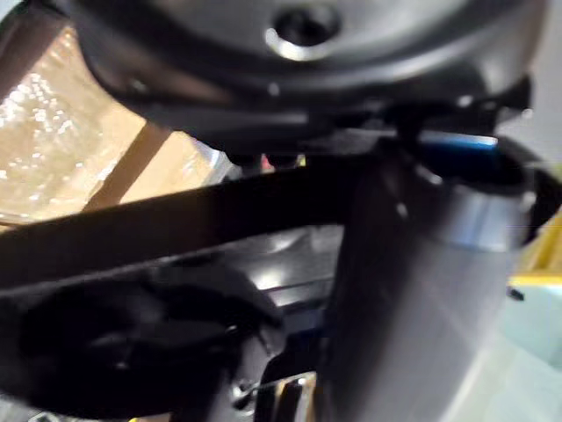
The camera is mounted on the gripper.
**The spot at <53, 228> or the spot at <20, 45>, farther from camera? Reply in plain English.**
The spot at <20, 45>, it's more distant.

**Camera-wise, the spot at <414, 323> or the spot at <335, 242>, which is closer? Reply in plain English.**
The spot at <414, 323>, it seems.

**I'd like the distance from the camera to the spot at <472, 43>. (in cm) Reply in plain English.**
Maybe 4.2 centimetres.

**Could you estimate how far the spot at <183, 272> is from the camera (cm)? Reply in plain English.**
10.4 centimetres from the camera.

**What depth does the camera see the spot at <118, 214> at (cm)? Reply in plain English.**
The camera is 7.5 centimetres from the spot at <118, 214>.

